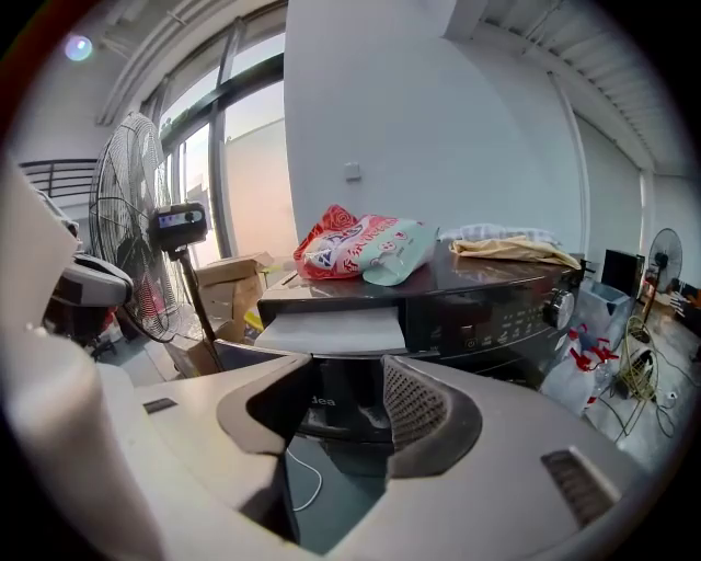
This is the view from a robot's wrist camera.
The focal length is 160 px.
* **range to the spot at <469, 345>:** 0.18 metres
* **distance camera to the drawer:** 0.20 metres
* **estimated depth of the spot at <219, 219>:** 1.33 metres
